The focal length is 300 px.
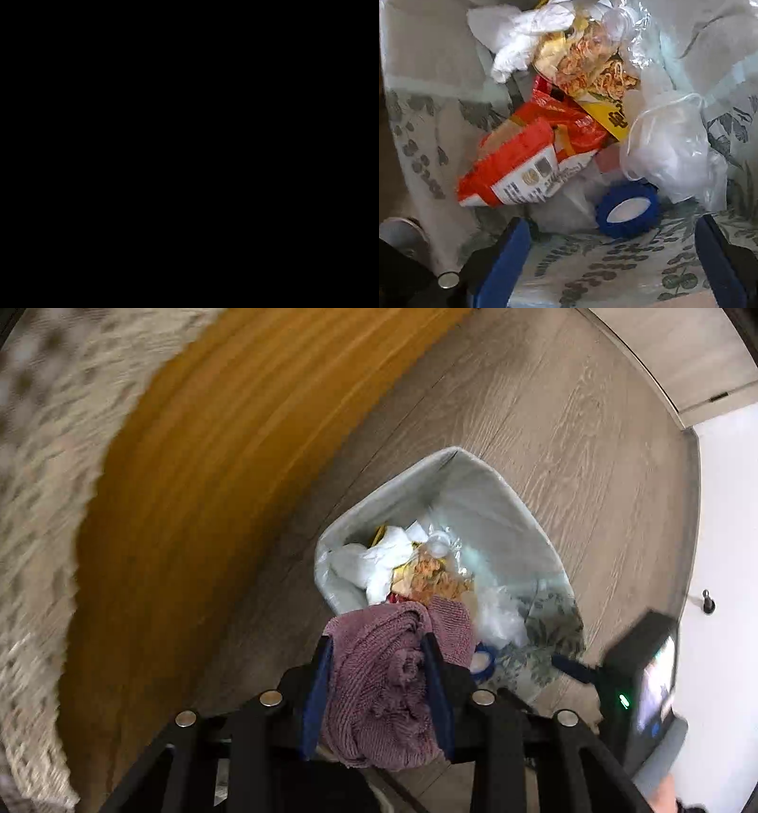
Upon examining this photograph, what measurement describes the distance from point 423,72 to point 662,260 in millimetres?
195

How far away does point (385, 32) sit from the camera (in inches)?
6.10

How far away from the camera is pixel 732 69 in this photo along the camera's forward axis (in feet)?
0.461

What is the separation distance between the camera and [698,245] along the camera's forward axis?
105 mm

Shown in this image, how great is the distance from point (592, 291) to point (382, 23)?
0.208 m

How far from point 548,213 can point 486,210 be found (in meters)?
0.073

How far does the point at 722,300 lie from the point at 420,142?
0.173 m

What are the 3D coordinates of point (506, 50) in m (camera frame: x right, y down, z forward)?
(-0.057, -0.090, 0.246)

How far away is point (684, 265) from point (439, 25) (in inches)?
9.56

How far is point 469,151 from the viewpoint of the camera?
203mm

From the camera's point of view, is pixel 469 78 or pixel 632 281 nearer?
pixel 632 281

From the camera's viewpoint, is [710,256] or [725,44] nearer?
[710,256]

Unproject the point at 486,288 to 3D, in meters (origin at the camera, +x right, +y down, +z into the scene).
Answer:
(-0.025, 0.039, 0.078)

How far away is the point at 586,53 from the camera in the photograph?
245 millimetres

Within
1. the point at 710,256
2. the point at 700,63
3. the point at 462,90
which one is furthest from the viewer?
the point at 462,90

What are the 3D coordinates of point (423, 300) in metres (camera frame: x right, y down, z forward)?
(-0.043, 0.041, 0.069)

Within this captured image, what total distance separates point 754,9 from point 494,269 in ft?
0.487

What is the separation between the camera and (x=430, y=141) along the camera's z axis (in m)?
0.173

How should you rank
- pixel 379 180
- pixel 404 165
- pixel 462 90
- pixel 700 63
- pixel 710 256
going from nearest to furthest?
pixel 710 256, pixel 404 165, pixel 700 63, pixel 462 90, pixel 379 180

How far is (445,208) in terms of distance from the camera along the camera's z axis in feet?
0.542

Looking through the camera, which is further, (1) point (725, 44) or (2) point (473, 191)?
(2) point (473, 191)

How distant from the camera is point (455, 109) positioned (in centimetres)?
20.4

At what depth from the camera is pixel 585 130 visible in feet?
0.775
